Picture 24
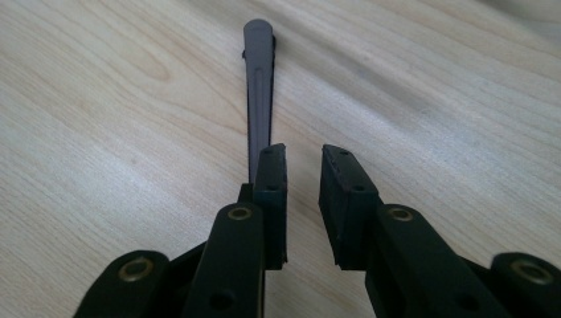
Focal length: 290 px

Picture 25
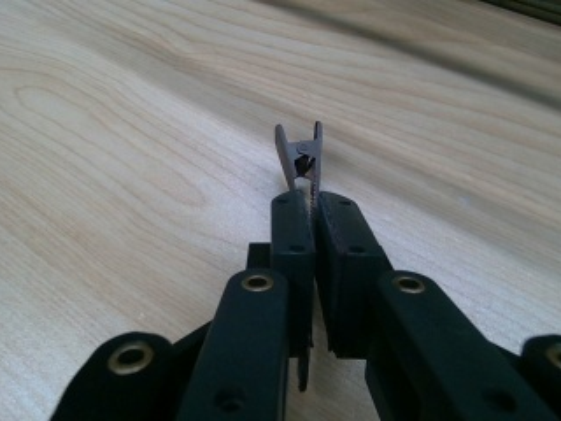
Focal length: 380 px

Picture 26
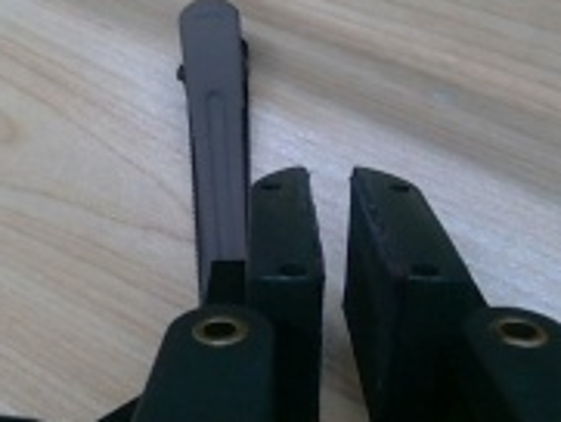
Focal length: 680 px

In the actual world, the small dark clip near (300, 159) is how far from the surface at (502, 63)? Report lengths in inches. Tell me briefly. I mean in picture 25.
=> Estimated: 4 inches.
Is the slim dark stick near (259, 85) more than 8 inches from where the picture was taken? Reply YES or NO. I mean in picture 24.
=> NO
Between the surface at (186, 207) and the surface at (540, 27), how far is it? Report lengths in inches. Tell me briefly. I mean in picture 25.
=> It comes to 7 inches.
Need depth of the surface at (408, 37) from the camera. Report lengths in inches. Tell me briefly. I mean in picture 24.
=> Approximately 5 inches.
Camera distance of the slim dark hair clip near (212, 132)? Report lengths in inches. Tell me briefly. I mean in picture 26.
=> Roughly 5 inches.
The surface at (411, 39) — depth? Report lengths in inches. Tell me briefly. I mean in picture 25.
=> About 7 inches from the camera.
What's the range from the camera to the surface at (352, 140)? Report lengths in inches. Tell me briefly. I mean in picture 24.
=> 5 inches, roughly.
